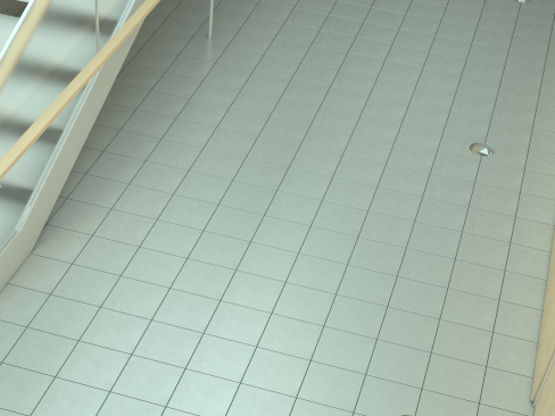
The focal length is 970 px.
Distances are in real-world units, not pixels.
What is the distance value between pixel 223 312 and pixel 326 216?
1.26 metres

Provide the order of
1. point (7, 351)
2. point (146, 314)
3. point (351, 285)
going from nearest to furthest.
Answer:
1. point (7, 351)
2. point (146, 314)
3. point (351, 285)

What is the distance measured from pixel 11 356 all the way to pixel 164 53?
3.80m

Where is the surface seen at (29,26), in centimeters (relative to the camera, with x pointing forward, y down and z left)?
(561, -96, 137)

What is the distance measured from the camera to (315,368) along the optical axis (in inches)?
215

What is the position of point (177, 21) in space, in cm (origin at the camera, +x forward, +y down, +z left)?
(900, -157, 88)

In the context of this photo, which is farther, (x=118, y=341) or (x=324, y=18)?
(x=324, y=18)

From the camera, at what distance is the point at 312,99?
806 cm

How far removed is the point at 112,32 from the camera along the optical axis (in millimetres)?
6850

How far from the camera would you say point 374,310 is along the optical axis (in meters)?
5.93

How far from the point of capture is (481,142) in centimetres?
773

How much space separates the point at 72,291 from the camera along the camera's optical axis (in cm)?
582

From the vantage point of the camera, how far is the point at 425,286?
6.18 m

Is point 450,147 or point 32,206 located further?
point 450,147

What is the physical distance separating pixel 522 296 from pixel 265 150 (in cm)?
221

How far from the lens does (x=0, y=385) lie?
509 centimetres

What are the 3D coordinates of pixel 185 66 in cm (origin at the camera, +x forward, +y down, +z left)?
(832, -110, 75)

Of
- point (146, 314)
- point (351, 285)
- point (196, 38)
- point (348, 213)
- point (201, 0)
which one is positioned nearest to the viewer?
point (146, 314)

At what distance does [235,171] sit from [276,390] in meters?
2.22

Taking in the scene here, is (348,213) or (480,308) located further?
(348,213)

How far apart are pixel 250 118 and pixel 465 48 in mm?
2349

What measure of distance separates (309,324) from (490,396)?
3.70 ft

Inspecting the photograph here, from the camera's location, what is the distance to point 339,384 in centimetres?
536
